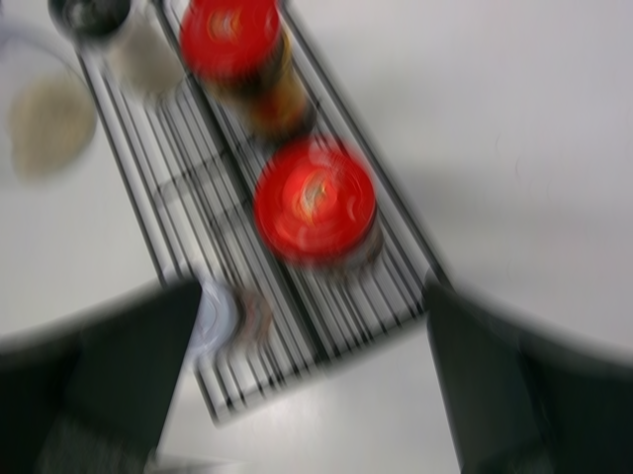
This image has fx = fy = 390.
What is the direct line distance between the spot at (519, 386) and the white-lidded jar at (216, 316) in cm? 19.9 centimeters
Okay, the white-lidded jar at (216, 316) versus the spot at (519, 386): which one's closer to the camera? the spot at (519, 386)
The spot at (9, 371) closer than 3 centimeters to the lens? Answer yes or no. no
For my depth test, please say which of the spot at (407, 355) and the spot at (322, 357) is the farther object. the spot at (407, 355)
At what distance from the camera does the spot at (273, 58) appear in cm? 24.2 centimeters
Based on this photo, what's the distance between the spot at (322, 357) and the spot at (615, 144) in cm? 44.6 centimeters
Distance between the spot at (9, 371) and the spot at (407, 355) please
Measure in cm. 42.2 centimeters
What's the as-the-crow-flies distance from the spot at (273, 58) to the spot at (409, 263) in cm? 28.8 centimeters
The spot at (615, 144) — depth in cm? 44.7 centimeters
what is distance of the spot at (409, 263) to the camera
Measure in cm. 45.5 centimeters
